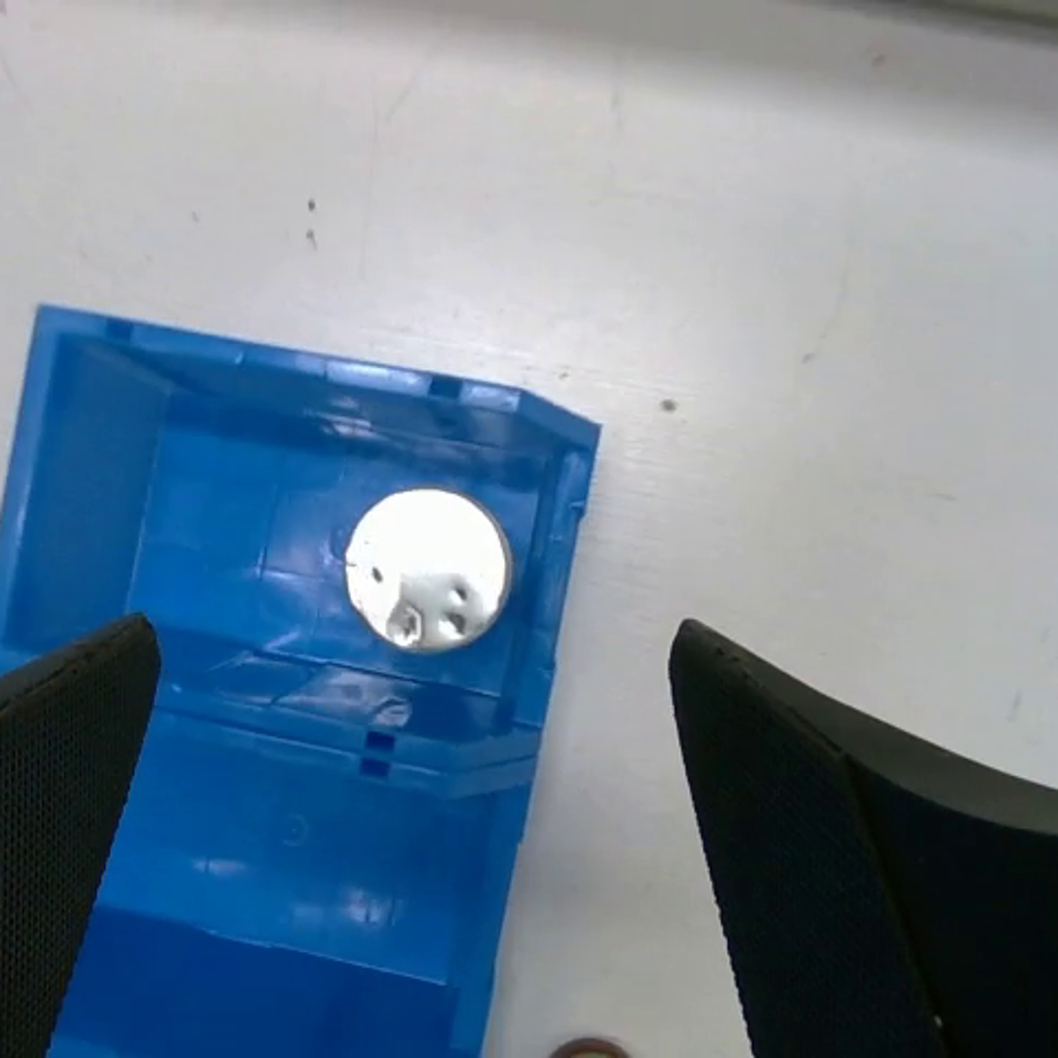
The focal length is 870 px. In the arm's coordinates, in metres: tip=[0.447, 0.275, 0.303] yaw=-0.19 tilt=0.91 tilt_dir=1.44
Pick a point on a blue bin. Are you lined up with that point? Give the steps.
Blue bin: at (307, 876)
Spot straight below the gripper: (465, 599)
Offset right in the picture ≈ -0.092 m
Offset up in the picture ≈ -0.153 m
Picture right, in the arm's axes = (cos(yaw), sin(yaw)) = (cos(-0.19), sin(-0.19)) = (0.982, -0.189)
Picture up, in the arm's axes = (-sin(yaw), cos(yaw)) = (0.189, 0.982)
Move = offset right · picture right + offset up · picture up = -0.092 · (0.982, -0.189) + (-0.153) · (0.189, 0.982) = (-0.119, -0.133) m
Target = tip + move = (0.447, 0.275) + (-0.119, -0.133) = (0.328, 0.142) m
Distance to move = √((-0.119)² + (-0.133)²) = 0.178 m
Lined up (within 0.02 m)? 0.178 ≥ 0.02, so no
